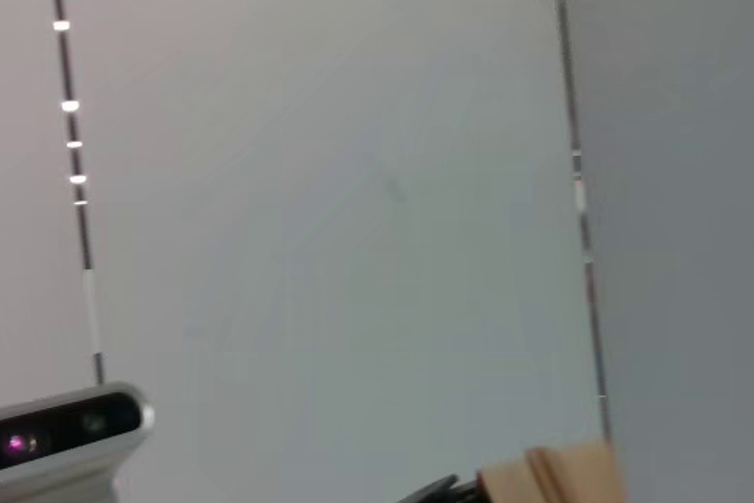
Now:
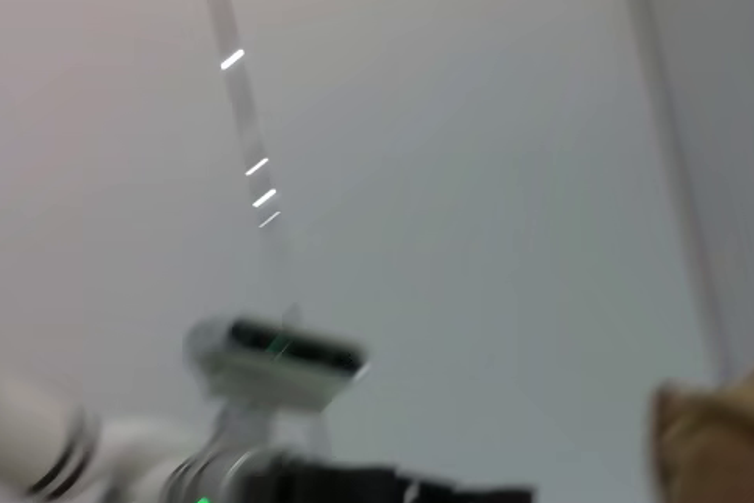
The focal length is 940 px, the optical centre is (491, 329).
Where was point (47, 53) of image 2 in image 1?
out of view
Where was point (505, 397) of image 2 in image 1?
[384, 449]
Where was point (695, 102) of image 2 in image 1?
[630, 124]
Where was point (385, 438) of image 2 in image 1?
[235, 490]
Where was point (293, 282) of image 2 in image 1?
[133, 298]
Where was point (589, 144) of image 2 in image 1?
[506, 161]
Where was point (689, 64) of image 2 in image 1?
[626, 80]
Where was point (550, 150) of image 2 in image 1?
[460, 164]
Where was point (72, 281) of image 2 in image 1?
out of view
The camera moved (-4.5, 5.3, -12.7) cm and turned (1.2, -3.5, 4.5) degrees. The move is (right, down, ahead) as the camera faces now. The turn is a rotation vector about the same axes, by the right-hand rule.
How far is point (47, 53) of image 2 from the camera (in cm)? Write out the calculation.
Same point in image 1: out of view, so can't triangulate
Depth by eye ≈ 79.1 cm
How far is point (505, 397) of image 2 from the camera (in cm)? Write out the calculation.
Same point in image 1: (384, 449)
Lens distortion: small
Corrected for the turn = (384, 449) rotated by (-1.2, 3.5, -4.5) degrees = (452, 474)
Shift in y = 474 - 397 = 77 px
Pixels from centre = 474 - 329 = 145 px
Depth = (focal length * move down - pixels from centre * move ahead) / shift = (940 * 5.3 - 145 * (-12.7)) / 77 = (4982 - (-1841.5)) / 77 = 6823.5 / 77 = 88.6 cm
